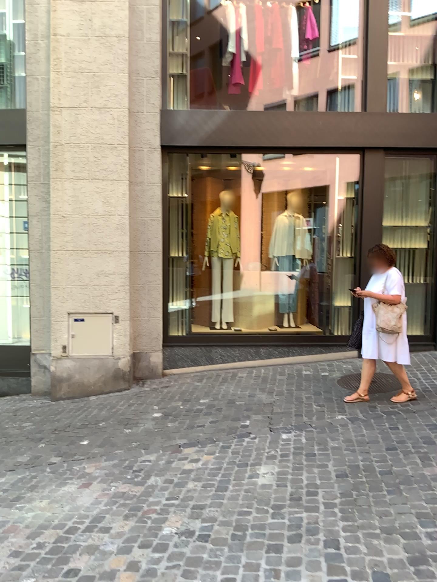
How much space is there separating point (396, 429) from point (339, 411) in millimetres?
686

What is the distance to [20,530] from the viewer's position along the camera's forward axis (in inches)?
117

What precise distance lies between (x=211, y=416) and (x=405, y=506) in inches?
92.9

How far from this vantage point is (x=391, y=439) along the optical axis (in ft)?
12.9

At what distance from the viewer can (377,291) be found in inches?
184

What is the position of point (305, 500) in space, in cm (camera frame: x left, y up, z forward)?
(-53, -130, 300)

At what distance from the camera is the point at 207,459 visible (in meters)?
3.80

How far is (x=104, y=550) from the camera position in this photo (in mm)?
2656

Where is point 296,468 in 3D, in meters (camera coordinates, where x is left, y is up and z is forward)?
(-0.55, -1.28, 3.48)

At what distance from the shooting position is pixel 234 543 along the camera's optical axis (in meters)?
2.59

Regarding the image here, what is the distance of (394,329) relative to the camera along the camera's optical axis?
4.75 meters

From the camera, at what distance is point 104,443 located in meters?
4.42

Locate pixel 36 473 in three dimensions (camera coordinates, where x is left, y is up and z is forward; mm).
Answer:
(1469, -1475, 3904)

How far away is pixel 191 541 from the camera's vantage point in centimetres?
266
